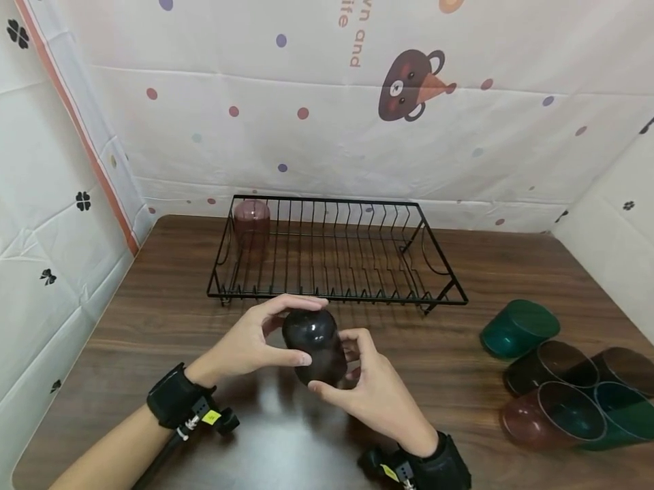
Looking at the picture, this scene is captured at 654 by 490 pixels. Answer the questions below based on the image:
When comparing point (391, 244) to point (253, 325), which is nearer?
point (253, 325)

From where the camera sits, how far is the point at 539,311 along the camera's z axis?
20.92 inches

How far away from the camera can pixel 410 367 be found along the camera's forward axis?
1.775 ft

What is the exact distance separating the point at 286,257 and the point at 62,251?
1.328 feet

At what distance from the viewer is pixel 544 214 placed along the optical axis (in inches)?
32.49

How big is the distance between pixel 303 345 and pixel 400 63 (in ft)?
1.579

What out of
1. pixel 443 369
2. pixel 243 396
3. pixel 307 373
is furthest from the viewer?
pixel 443 369

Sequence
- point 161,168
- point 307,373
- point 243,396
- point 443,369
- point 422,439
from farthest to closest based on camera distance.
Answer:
point 161,168 → point 443,369 → point 243,396 → point 307,373 → point 422,439

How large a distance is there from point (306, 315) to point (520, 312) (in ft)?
1.169

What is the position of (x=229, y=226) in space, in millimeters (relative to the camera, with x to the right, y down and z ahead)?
(-194, -41, 610)

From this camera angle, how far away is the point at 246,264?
618mm

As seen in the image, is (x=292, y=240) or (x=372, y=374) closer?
(x=372, y=374)

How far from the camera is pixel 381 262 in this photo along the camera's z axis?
2.200ft

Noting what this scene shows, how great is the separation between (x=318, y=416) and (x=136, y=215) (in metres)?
0.604

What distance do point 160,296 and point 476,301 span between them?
630 millimetres

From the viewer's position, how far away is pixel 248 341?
0.371 metres

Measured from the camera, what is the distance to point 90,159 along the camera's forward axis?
1.631 feet

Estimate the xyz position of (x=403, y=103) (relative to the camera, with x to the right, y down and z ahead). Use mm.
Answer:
(128, -267, 553)

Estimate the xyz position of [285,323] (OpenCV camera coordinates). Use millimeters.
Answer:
(-53, 111, 397)

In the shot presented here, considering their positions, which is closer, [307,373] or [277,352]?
[277,352]

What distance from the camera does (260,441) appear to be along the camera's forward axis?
0.428m

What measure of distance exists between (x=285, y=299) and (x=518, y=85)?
54.8 centimetres

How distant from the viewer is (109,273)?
2.039 ft
